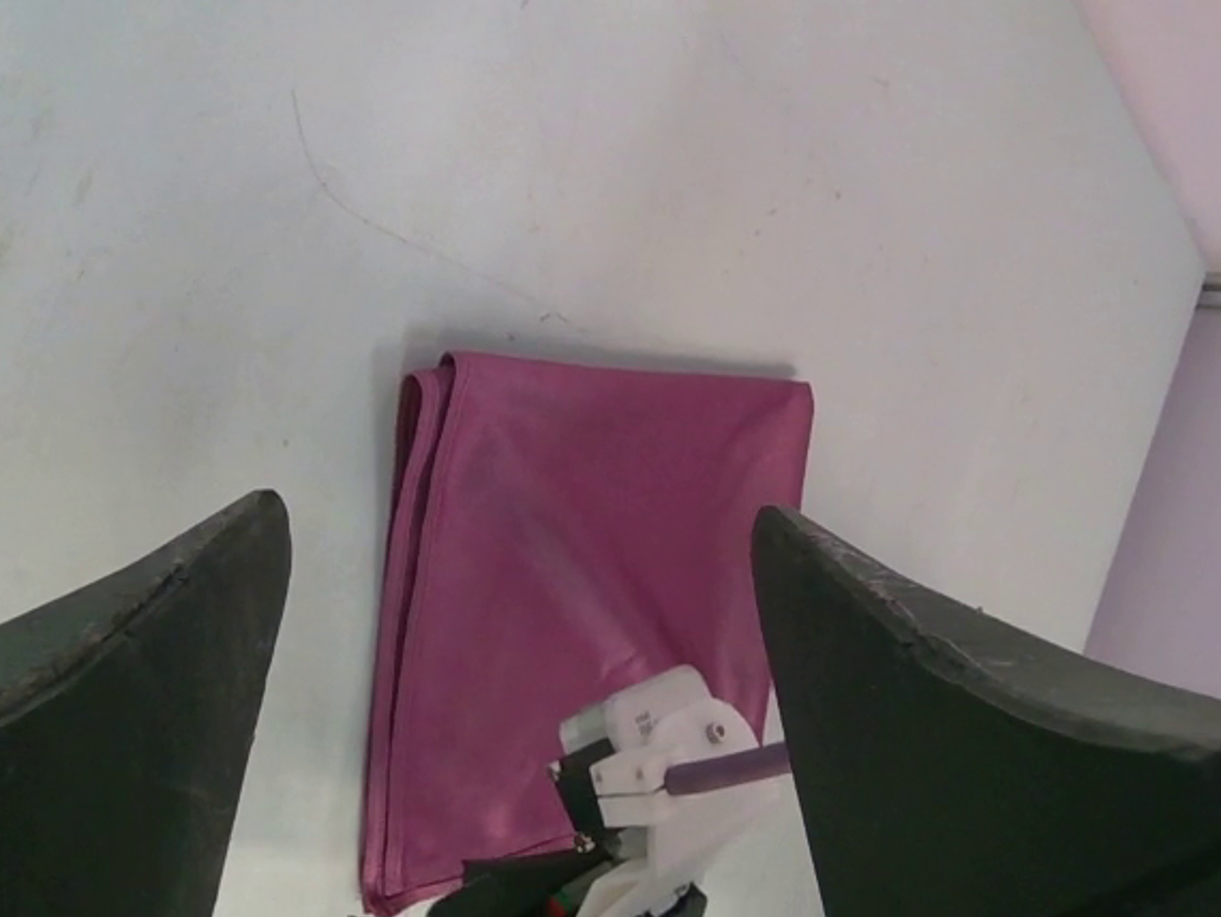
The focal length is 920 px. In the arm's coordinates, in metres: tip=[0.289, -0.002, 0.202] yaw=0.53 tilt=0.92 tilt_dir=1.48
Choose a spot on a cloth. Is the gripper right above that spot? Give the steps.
Cloth: pixel (585, 478)
Spot straight below the gripper: (157, 387)
Offset right in the image ≈ 0.181 m
Offset up in the image ≈ -0.059 m
Image right, in the arm's axes = (cos(yaw), sin(yaw)) = (cos(0.53), sin(0.53)) = (0.863, 0.506)
Image up, in the arm's axes = (-sin(yaw), cos(yaw)) = (-0.506, 0.863)
Move = offset right · image right + offset up · image up = 0.181 · (0.863, 0.506) + (-0.059) · (-0.506, 0.863) = (0.186, 0.041) m
Target = tip + move = (0.289, -0.002) + (0.186, 0.041) = (0.475, 0.039) m
Distance to move = √(0.186² + 0.041²) = 0.190 m
Lined up (within 0.02 m)? 0.190 ≥ 0.02, so no
